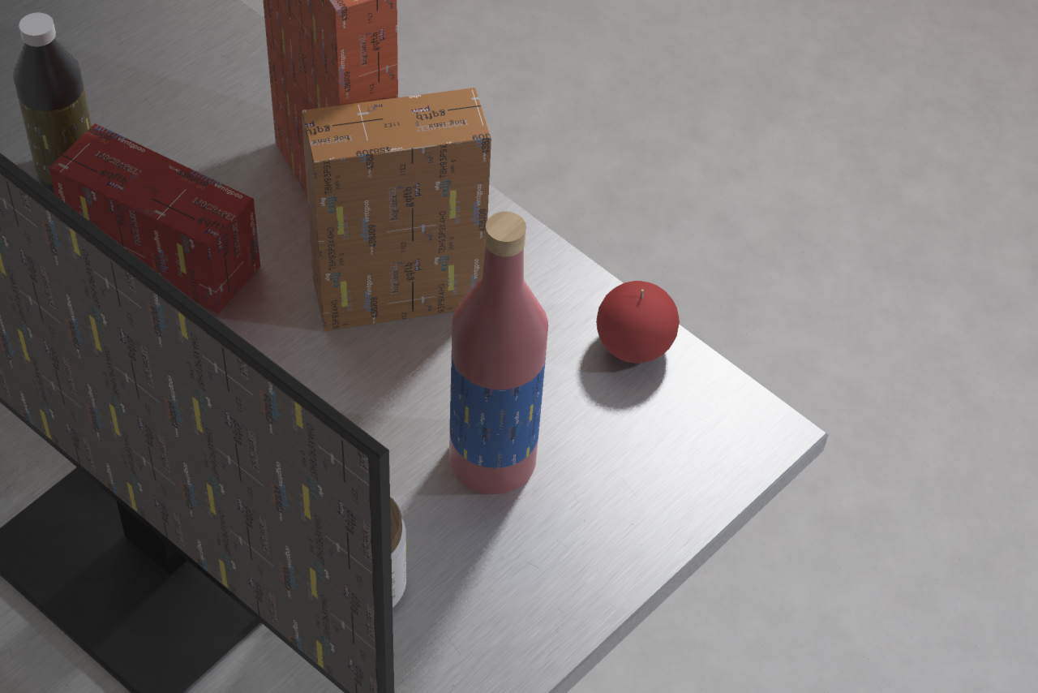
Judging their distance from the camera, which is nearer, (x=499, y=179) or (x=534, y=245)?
(x=534, y=245)

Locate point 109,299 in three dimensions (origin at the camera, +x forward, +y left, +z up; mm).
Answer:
(1183, 267, 30)

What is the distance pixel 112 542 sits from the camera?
4.921 ft

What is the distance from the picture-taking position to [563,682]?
1452 mm

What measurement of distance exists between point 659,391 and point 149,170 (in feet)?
1.645

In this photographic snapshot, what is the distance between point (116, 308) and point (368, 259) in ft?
1.420

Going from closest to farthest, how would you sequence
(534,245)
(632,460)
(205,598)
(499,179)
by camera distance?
1. (205,598)
2. (632,460)
3. (534,245)
4. (499,179)

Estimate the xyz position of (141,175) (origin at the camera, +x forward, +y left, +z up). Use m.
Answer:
(1.638, 0.340, 0.154)

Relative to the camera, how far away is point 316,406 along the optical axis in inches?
41.98

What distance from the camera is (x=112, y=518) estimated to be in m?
1.514

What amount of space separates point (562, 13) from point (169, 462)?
190.5 centimetres

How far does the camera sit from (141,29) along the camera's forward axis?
1.894m

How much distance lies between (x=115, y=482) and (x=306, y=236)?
0.402 metres

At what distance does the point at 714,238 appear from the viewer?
2.758 meters

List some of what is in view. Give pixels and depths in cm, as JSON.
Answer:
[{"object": "bottle", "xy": [497, 368], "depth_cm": 141.7}]

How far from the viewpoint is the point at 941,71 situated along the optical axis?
3.010 meters

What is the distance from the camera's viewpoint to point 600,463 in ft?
5.190

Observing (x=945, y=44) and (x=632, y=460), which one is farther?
(x=945, y=44)
